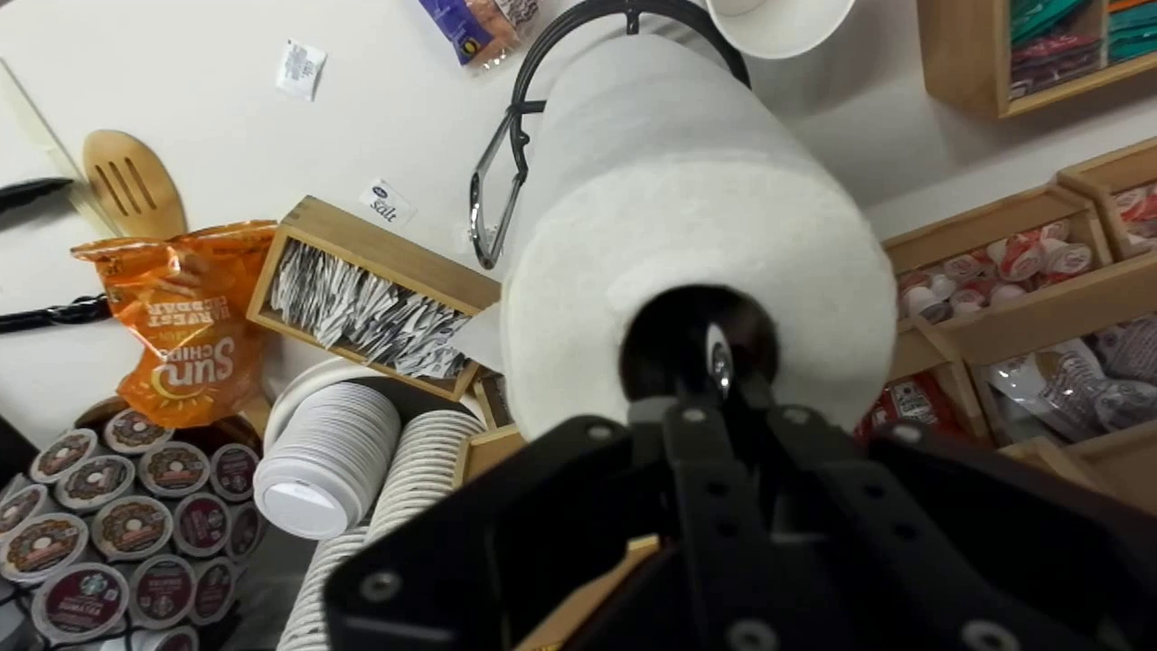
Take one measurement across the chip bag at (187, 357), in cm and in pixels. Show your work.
Real span ≈ 14.7 cm
Edges: (173, 238), (196, 426)
Span in pixels = √((196 − 173)² + (426 − 238)²) = 189 px
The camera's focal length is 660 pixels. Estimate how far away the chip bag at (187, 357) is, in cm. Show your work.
Distance = focal length × real span / span in pixels = 660 × 14.7 / 189 = 51.3 cm
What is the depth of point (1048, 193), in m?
0.536
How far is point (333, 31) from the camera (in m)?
0.463
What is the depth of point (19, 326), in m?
0.548
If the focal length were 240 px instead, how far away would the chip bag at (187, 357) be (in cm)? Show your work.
Distance = focal length × real span / span in pixels = 240 × 14.7 / 189 = 18.7 cm
